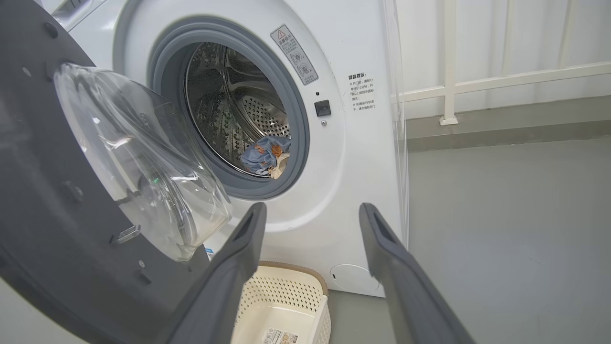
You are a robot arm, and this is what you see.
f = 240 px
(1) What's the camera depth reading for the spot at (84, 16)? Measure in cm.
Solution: 36.3cm
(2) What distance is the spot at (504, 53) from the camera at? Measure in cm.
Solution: 86.9cm
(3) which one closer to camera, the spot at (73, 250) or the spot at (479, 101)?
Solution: the spot at (73, 250)
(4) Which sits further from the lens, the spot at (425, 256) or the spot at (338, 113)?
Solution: the spot at (425, 256)
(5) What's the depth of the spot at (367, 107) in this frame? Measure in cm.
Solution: 29.3cm
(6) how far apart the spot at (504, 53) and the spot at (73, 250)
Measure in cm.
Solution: 127.3cm
